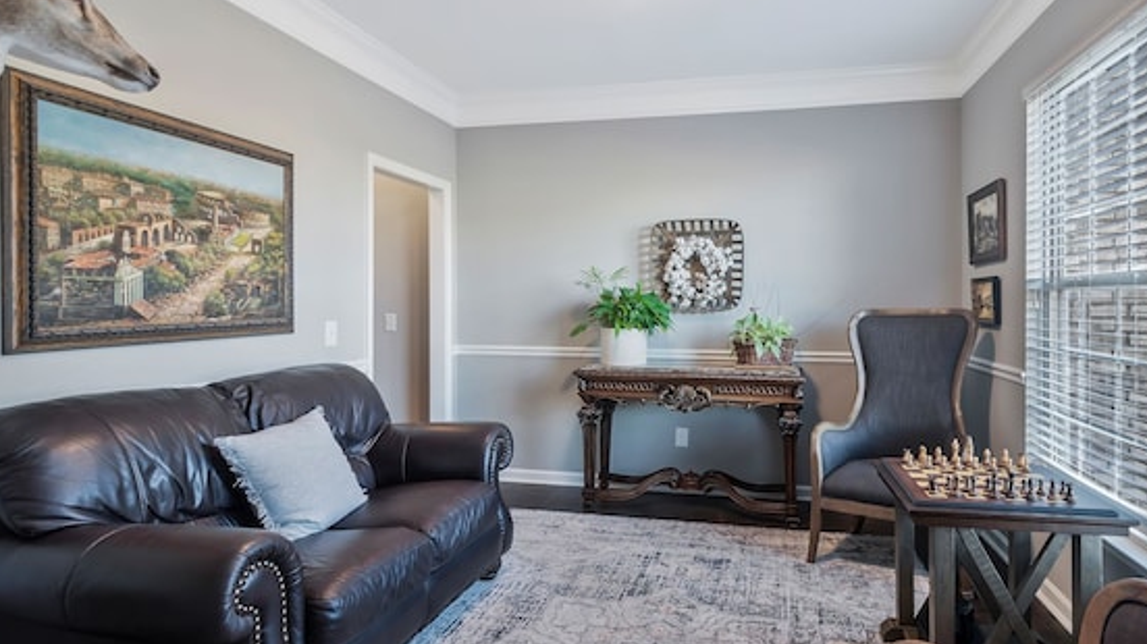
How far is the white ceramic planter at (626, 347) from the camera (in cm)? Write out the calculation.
Edge pixels: (600, 347), (648, 347)
Physical size ~ 29.0 cm
Apparent size = 648 - 600 = 48 px
Focal length ~ 600 px
Distance = focal length * physical size / apparent size = 600 * 29.0 / 48 = 362.5 cm
